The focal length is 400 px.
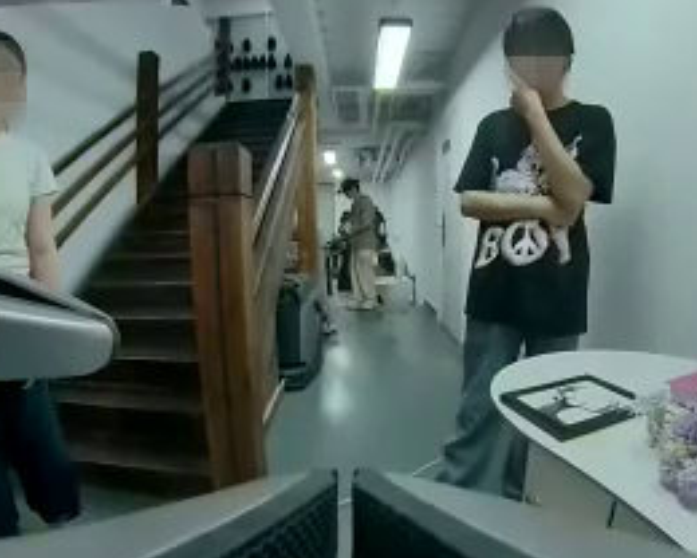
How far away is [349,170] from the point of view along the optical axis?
15.162ft

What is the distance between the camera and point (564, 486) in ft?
1.749

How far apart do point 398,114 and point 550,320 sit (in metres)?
3.826

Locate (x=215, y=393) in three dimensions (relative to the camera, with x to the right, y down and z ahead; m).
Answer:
(-0.416, 0.358, 1.206)

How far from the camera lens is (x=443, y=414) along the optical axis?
220.3cm

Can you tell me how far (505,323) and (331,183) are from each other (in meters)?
3.827

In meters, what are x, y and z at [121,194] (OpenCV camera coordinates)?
(-1.800, -0.672, 2.933)

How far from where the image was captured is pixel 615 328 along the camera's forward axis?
1181 mm

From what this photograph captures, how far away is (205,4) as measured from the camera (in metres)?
4.347

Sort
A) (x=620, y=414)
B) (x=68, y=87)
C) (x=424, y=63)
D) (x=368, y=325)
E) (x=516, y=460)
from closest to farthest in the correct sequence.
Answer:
(x=620, y=414), (x=516, y=460), (x=68, y=87), (x=424, y=63), (x=368, y=325)

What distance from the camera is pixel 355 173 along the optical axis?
4631 millimetres

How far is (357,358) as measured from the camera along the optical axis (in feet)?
10.625

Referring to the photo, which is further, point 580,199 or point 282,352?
point 282,352

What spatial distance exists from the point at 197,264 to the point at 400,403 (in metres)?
1.657

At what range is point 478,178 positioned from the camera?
1.153 m

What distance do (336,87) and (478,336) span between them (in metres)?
3.509

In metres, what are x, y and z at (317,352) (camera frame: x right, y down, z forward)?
(-0.227, 0.543, 2.934)

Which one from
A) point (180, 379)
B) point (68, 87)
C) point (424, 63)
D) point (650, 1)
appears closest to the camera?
point (650, 1)

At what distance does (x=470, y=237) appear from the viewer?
3.121m

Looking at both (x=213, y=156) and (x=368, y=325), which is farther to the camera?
(x=368, y=325)

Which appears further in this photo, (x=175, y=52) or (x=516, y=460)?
(x=175, y=52)

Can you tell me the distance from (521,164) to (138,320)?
201.0cm

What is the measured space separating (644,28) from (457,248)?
2735mm
